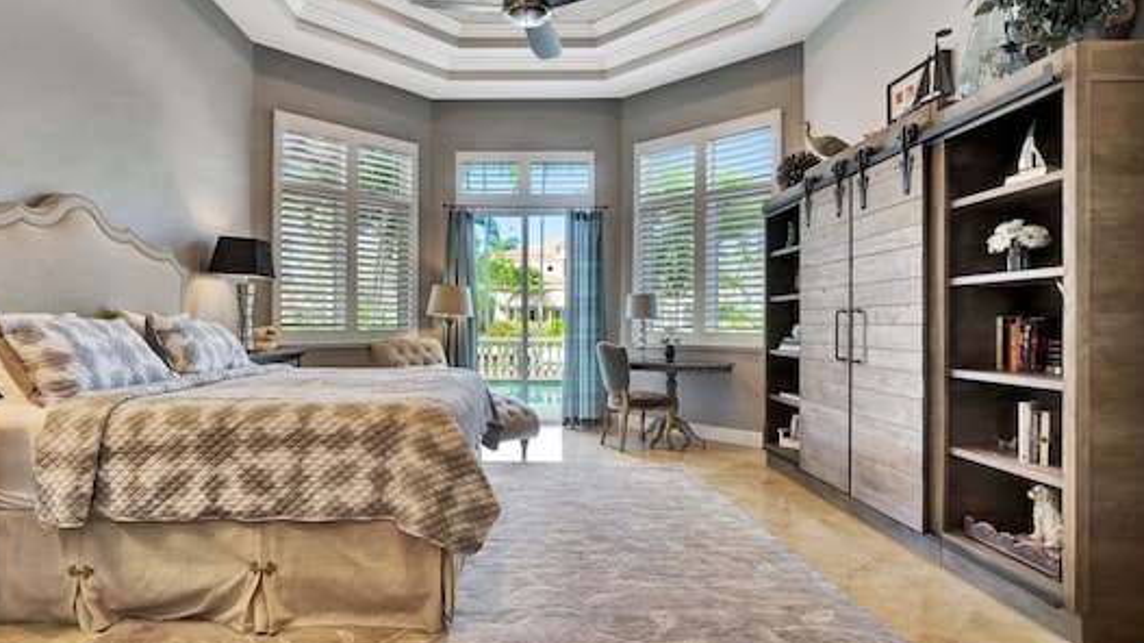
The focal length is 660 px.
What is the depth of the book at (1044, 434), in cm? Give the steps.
Opposite edges: (1045, 409), (1046, 466)
True size ≈ 22.6 cm
Size in pixels = √((1046 - 1045)² + (466 - 409)²) = 57 px
Depth = focal length × true size / size in pixels = 660 × 22.6 / 57 = 261.7 cm
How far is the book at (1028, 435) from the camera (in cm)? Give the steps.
Opposite edges: (1027, 401), (1026, 462)
True size ≈ 25.0 cm
Size in pixels = √((1027 - 1026)² + (462 - 401)²) = 61 px
Depth = focal length × true size / size in pixels = 660 × 25.0 / 61 = 270.5 cm
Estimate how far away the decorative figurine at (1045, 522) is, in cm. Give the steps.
Opposite edges: (1043, 485), (1047, 549)
True size ≈ 25.3 cm
Size in pixels = √((1047 - 1043)² + (549 - 485)²) = 64 px
Depth = focal length × true size / size in pixels = 660 × 25.3 / 64 = 260.9 cm
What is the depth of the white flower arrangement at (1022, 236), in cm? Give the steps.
Opposite edges: (985, 242), (1051, 235)
True size ≈ 27.1 cm
Size in pixels = √((1051 - 985)² + (242 - 235)²) = 66 px
Depth = focal length × true size / size in pixels = 660 × 27.1 / 66 = 271.0 cm
